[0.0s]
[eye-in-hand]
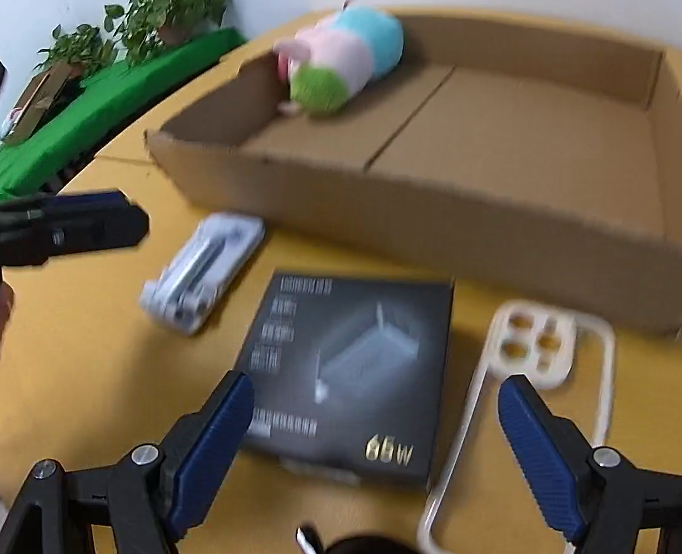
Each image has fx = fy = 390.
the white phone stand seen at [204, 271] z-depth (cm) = 27.4
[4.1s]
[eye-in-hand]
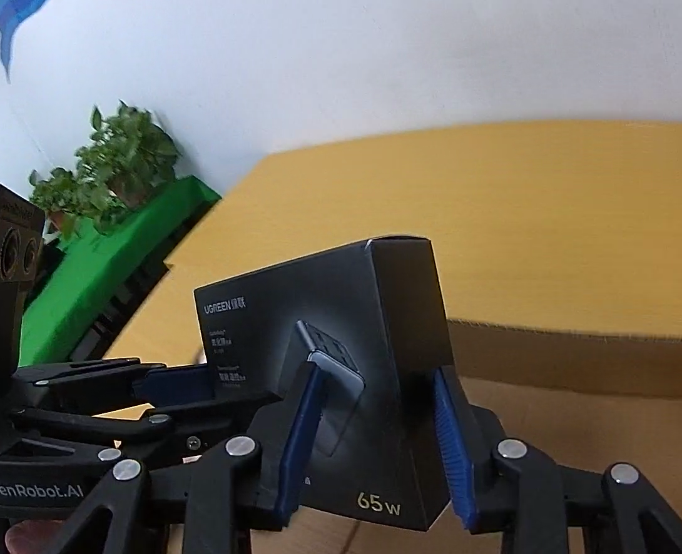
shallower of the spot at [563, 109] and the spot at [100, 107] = spot at [563, 109]
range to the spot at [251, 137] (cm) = 94.2
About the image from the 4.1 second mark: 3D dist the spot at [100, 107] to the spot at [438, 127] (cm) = 125.2
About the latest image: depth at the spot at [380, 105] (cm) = 70.1
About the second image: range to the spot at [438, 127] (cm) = 67.8
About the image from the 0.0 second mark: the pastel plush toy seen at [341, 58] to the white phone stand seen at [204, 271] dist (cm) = 27.4
